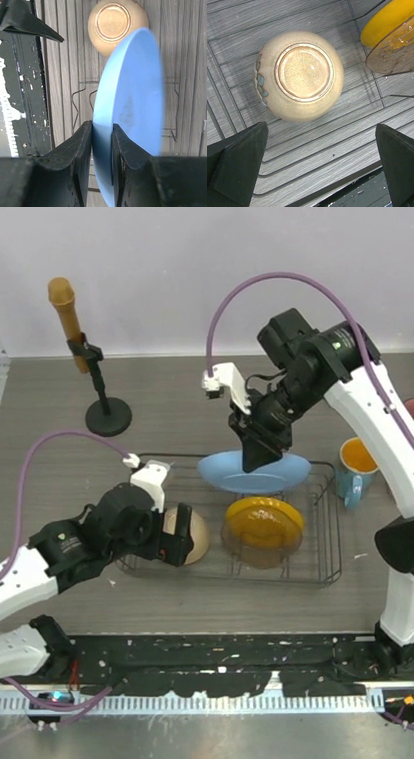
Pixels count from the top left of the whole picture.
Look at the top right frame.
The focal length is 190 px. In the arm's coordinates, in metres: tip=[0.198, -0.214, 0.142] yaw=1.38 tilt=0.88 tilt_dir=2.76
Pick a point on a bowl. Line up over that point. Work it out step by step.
Bowl: pixel (299, 74)
Where the gripper would land: (309, 120)
Offset right in the image ≈ -0.012 m
Offset up in the image ≈ 0.048 m
Image right, in the arm's axes = (cos(yaw), sin(yaw)) = (cos(1.38), sin(1.38)) = (0.190, 0.982)
Image up, in the arm's axes = (-sin(yaw), cos(yaw)) = (-0.982, 0.190)
Move = offset right × image right + offset up × image up = -0.012 × (0.190, 0.982) + 0.048 × (-0.982, 0.190) = (-0.049, -0.003) m
Target = tip + move = (0.198, -0.214) + (-0.049, -0.003) = (0.149, -0.217) m
Distance to move = √((-0.049)² + (-0.003)²) = 0.049 m
Lined up before the move (within 0.02 m)? 0.049 ≥ 0.02, so no
